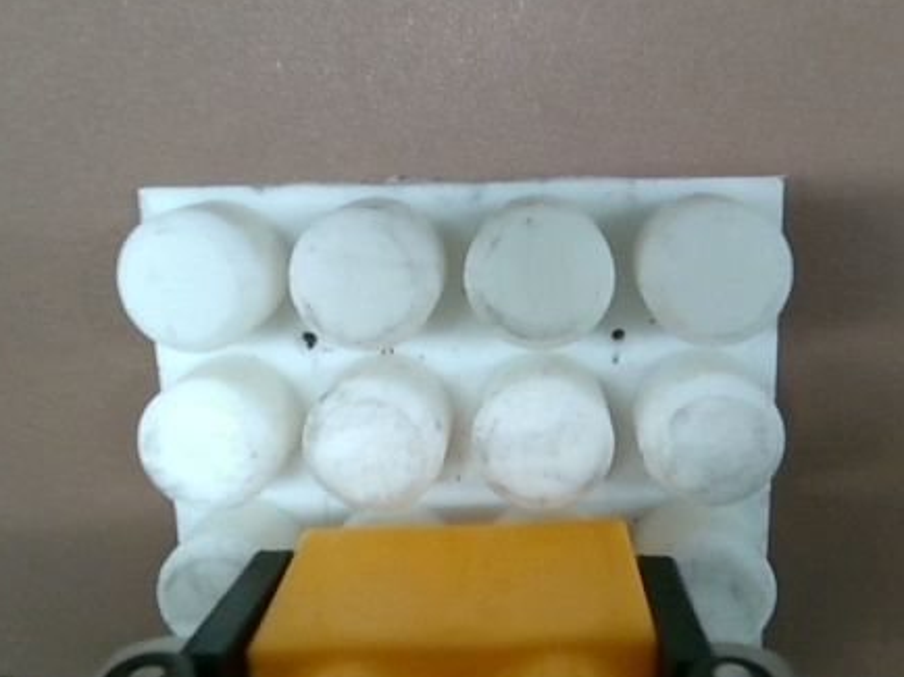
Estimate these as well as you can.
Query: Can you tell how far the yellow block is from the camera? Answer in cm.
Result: 11.4
